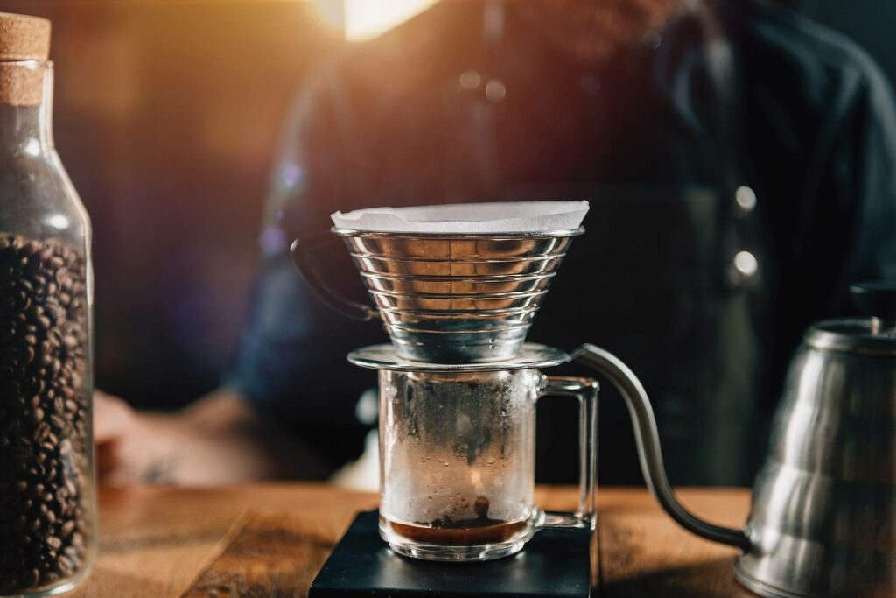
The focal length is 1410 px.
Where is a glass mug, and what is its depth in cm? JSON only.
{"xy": [472, 461], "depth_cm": 64.5}
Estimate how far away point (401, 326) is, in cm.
63.9
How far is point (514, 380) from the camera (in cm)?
65.4
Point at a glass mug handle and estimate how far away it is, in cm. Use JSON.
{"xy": [585, 449], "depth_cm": 68.5}
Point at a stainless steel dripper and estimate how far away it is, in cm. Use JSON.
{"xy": [448, 287], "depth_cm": 62.0}
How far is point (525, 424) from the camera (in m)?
0.663
